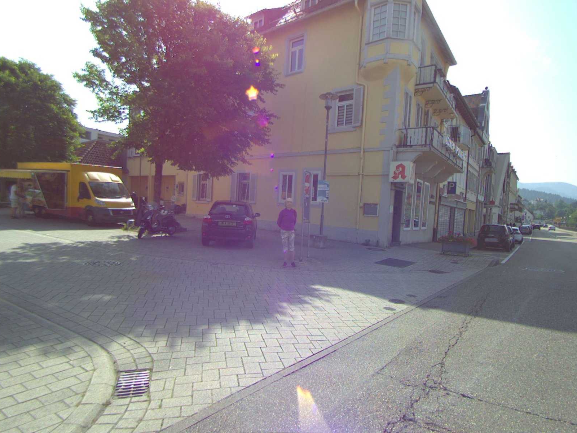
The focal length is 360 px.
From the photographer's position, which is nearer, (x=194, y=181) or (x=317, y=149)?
(x=317, y=149)

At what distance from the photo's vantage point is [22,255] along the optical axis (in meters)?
8.28

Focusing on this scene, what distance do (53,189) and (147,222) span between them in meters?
6.48

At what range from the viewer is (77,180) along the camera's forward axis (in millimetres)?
16425

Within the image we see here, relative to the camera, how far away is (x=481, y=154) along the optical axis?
138 ft

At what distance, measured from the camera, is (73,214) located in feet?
54.0

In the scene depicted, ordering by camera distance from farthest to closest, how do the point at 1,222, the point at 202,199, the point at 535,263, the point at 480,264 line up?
the point at 202,199
the point at 1,222
the point at 535,263
the point at 480,264

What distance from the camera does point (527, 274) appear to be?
974cm

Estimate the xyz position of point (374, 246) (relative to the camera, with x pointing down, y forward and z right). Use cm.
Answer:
(116, 1427, 343)

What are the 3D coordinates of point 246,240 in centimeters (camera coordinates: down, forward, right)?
(77, 1187, -141)

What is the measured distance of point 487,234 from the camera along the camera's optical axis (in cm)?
2066

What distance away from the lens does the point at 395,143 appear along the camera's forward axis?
50.6 ft

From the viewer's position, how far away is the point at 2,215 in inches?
674

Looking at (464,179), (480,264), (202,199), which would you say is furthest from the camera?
(464,179)

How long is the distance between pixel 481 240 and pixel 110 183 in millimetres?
20655

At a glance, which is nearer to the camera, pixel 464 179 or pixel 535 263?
pixel 535 263

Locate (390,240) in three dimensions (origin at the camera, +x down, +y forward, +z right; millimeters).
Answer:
(1026, 15629, 4450)

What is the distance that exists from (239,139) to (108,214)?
22.9 feet

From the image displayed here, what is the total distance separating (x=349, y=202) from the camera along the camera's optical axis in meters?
16.1

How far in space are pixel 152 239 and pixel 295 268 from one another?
6.00 meters

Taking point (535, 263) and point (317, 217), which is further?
point (317, 217)

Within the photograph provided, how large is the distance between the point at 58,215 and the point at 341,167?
45.2 ft

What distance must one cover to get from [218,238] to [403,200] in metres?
8.77
